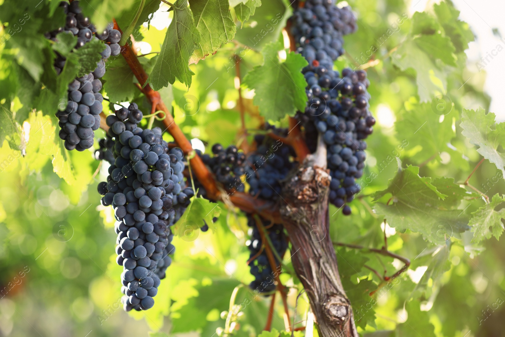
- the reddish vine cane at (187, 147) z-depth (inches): 21.2
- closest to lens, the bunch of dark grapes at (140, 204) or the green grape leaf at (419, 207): bunch of dark grapes
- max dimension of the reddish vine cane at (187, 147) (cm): 29.7
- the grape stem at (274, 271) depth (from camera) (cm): 60.9
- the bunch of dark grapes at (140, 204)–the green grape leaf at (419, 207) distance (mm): 301
